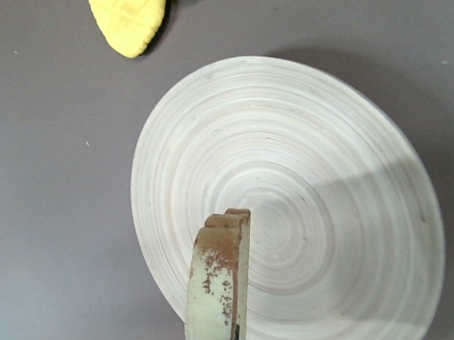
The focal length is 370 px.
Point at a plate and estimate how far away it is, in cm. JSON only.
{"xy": [267, 135], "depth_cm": 30.2}
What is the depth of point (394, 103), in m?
0.262
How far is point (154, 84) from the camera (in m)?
0.384
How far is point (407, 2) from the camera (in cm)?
23.9
